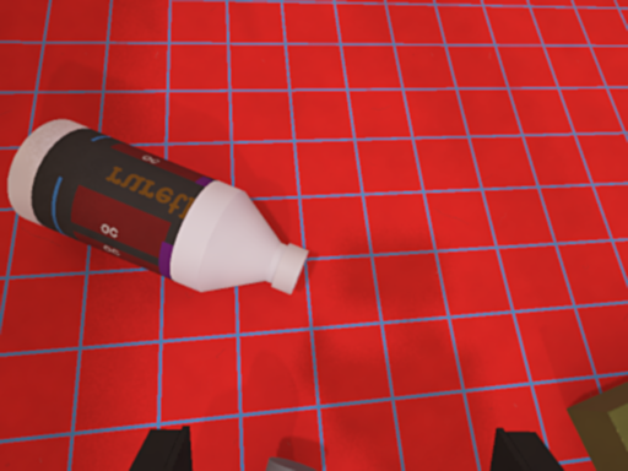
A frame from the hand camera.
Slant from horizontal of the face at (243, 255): 39°
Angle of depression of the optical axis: 69°
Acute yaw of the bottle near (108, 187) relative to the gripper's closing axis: 21°
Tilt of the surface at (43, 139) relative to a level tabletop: 11°
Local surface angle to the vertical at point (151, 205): 80°
